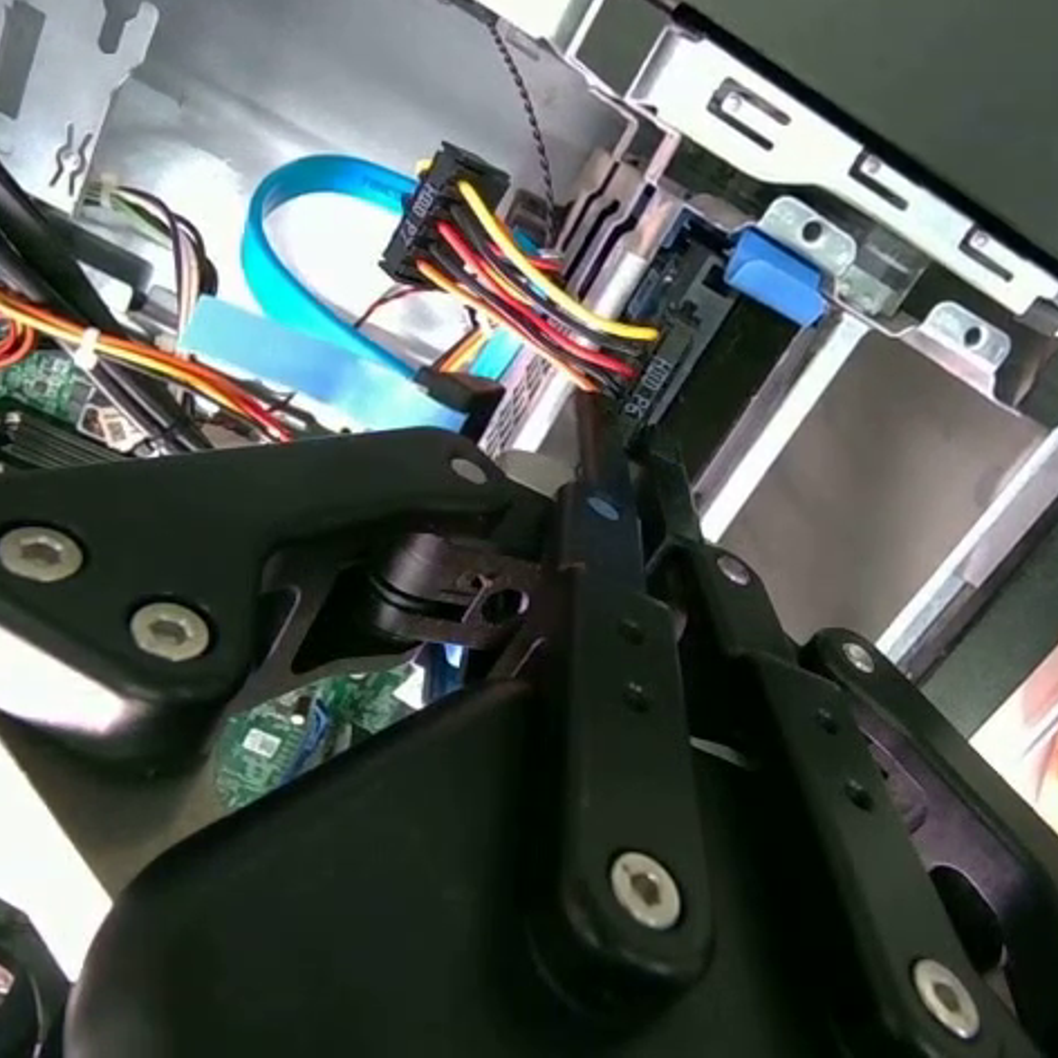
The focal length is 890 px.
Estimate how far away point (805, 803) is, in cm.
8.1
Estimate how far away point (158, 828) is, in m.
0.07
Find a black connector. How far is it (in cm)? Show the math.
Location: (451, 166)
Edge pixels: (404, 281), (480, 160)
Span in the image = sqrt((480 - 404)^2 + (281 - 160)^2) = 143 px
Physical span: about 2.5 cm
Depth = focal length * physical span / span in the image = 890 * 2.5 / 143 = 15.6 cm
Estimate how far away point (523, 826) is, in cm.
7.4
